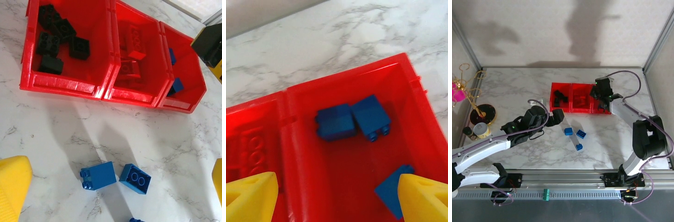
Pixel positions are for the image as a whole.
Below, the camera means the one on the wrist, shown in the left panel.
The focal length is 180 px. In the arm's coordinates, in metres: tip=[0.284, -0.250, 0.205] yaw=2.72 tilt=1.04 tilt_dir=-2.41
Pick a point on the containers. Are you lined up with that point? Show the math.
Containers: at (65, 85)
Where the gripper would land if lowered vertically: (41, 176)
Gap right in the image ≈ 0.006 m
Gap up in the image ≈ 0.124 m
Image right, in the arm's axes = (cos(yaw), sin(yaw)) = (cos(2.72), sin(2.72)) = (-0.912, 0.409)
Image up, in the arm's axes = (-sin(yaw), cos(yaw)) = (-0.409, -0.912)
Move = gap right × image right + gap up × image up = 0.006 × (-0.912, 0.409) + 0.124 × (-0.409, -0.912) = (-0.056, -0.111) m
Target = tip + move = (0.284, -0.250) + (-0.056, -0.111) = (0.228, -0.361) m
Distance to move = √((-0.056)² + (-0.111)²) = 0.124 m
Lined up (within 0.02 m)? 0.124 ≥ 0.02, so no
